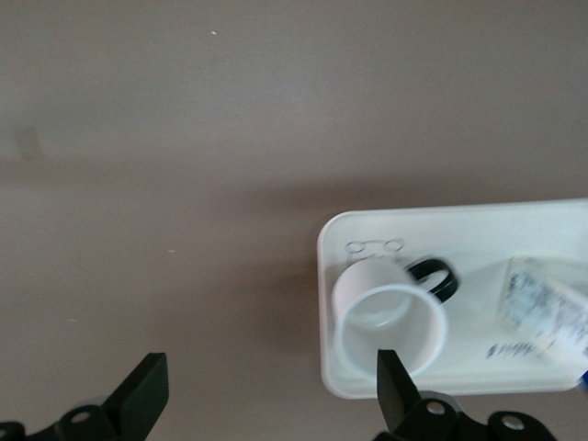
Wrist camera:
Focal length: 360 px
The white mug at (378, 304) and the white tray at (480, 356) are 13.8 centimeters apart.
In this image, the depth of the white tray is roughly 40.7 centimeters.
